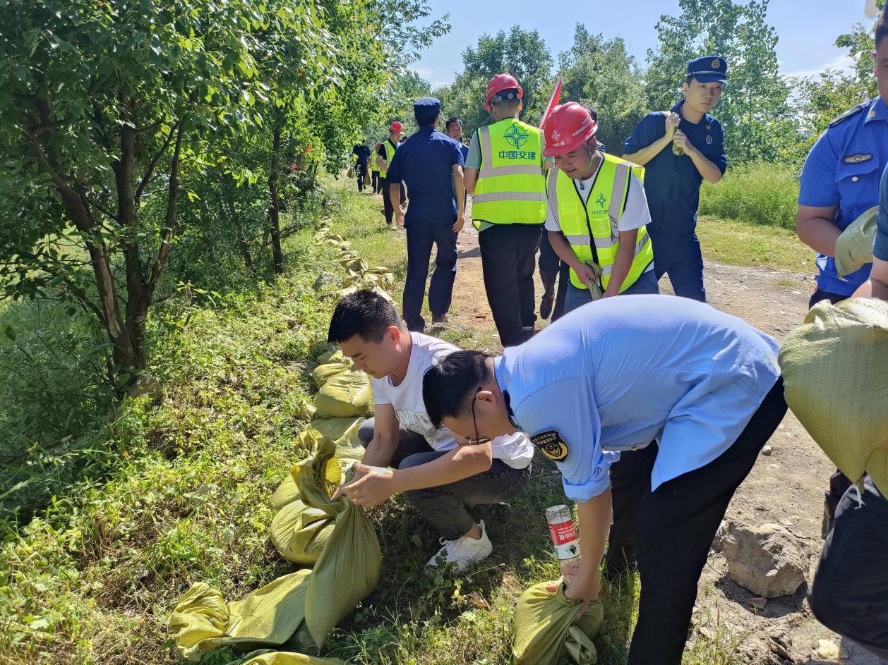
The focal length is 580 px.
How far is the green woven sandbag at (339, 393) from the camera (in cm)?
333.4
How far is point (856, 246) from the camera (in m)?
1.745
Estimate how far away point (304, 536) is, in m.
2.299
